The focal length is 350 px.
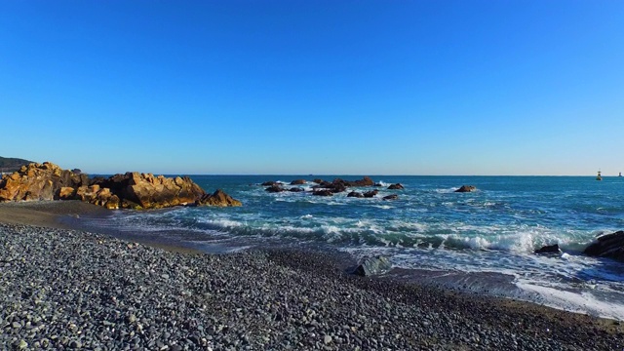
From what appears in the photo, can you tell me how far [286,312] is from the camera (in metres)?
6.94

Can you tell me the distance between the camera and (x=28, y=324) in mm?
5340

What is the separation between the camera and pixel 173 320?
595cm

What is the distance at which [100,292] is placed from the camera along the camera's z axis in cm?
705

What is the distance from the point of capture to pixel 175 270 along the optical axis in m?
9.16

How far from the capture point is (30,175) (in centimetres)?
3447

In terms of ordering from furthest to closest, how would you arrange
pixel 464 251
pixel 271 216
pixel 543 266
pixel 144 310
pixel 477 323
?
pixel 271 216, pixel 464 251, pixel 543 266, pixel 477 323, pixel 144 310

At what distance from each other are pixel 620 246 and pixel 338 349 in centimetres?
1444

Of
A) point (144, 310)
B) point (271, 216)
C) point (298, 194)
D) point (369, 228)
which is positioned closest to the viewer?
point (144, 310)

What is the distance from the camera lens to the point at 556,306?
8680mm

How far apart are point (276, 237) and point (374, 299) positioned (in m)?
9.82

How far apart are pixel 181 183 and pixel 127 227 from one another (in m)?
16.0

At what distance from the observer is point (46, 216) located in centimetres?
2312

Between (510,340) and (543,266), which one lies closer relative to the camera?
(510,340)

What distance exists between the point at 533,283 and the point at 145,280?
10.7 m

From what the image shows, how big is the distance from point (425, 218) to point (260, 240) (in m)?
12.5

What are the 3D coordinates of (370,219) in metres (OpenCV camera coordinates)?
(3.88, 2.96, 23.50)

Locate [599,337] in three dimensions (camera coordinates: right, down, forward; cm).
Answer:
(571, 323, 699)

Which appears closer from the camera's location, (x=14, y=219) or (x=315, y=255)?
(x=315, y=255)

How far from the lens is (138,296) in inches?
271

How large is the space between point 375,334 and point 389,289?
3.48 metres

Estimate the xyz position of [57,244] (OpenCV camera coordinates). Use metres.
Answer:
(-8.38, 2.26, 11.56)

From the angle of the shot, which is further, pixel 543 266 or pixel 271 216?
pixel 271 216
